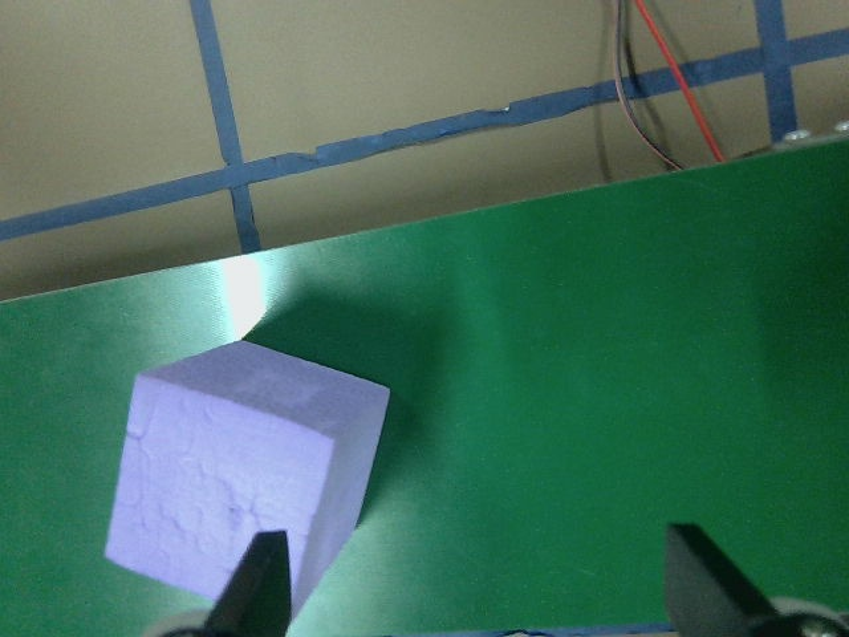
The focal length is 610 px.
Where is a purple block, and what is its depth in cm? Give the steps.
Location: (238, 486)
Edges: (208, 599), (271, 351)
Apparent span = sqrt((271 - 208)**2 + (599 - 351)**2) = 256 px
Real span ~ 8.1 cm
Depth = focal length * real span / apparent span = 610 * 8.1 / 256 = 19.3 cm
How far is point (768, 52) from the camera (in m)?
0.241
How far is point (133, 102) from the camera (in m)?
0.295
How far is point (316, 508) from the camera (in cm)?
17.5
